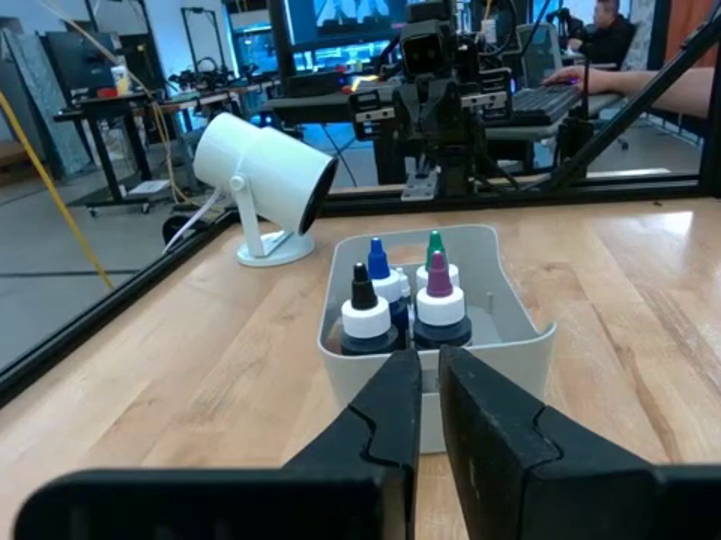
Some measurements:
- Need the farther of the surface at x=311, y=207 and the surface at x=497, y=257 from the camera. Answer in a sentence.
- The surface at x=311, y=207 is more distant.
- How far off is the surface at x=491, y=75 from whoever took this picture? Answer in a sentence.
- That's 52.5 cm.
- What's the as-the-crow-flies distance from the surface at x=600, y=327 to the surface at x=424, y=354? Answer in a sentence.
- I'd say 23.1 cm.
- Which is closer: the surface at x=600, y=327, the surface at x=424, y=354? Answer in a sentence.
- The nearer one is the surface at x=424, y=354.
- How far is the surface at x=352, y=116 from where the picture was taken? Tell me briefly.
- About 57.8 cm from the camera.
